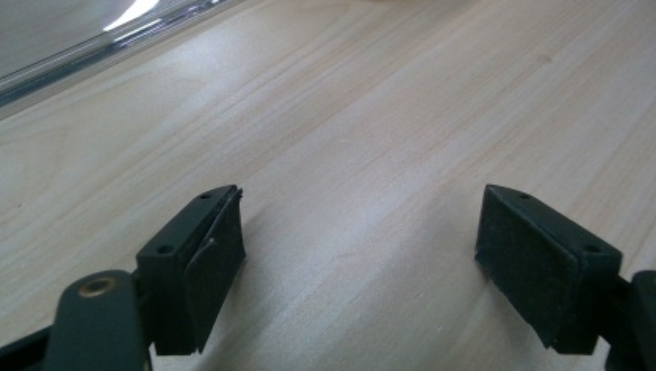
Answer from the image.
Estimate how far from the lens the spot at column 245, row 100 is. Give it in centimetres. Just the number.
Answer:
13.6
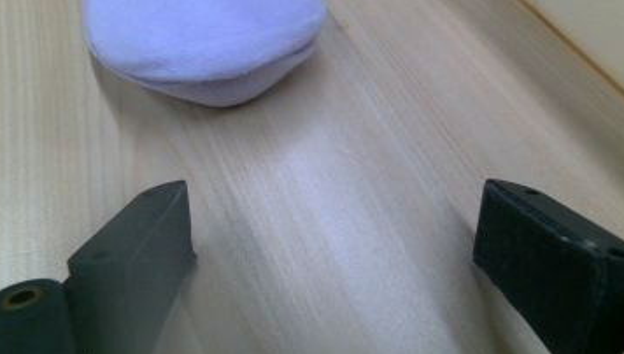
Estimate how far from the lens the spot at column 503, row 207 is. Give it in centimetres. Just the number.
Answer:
7.9
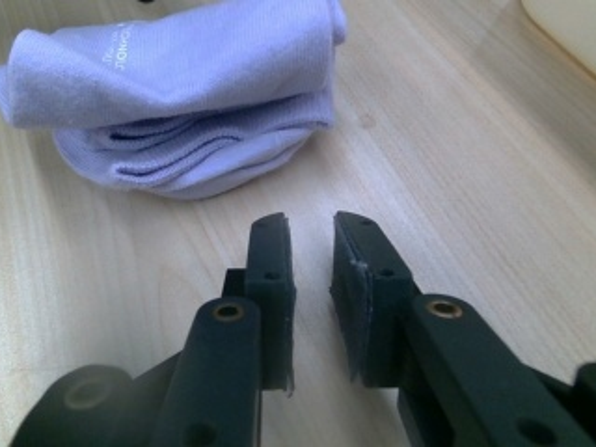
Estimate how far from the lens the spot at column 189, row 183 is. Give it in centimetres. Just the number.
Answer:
11.9
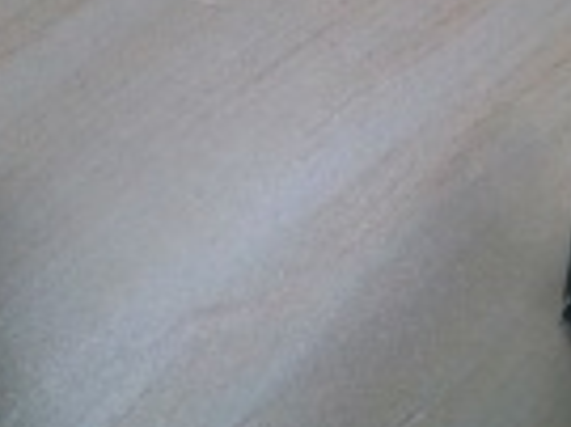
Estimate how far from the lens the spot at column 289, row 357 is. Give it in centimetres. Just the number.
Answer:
10.7
